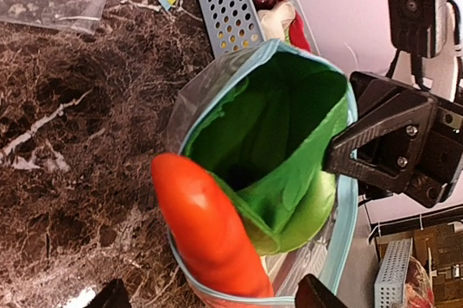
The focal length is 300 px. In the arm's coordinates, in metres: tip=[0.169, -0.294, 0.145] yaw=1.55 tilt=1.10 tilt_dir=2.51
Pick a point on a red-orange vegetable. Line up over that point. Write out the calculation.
Red-orange vegetable: at (215, 247)
Spot straight below the gripper: (66, 266)
Gap right in the image ≈ -0.004 m
Gap up in the image ≈ 0.017 m
Image right, in the arm's axes = (cos(yaw), sin(yaw)) = (cos(1.55), sin(1.55)) = (0.021, 1.000)
Image up, in the arm's axes = (-sin(yaw), cos(yaw)) = (-1.000, 0.021)
Move = gap right · image right + gap up · image up = -0.004 · (0.021, 1.000) + 0.017 · (-1.000, 0.021) = (-0.017, -0.004) m
New position = tip + move = (0.169, -0.294) + (-0.017, -0.004) = (0.152, -0.298) m
Length of the move = √((-0.017)² + (-0.004)²) = 0.017 m
Lined up before the move (within 0.02 m)? 0.017 < 0.02, so yes
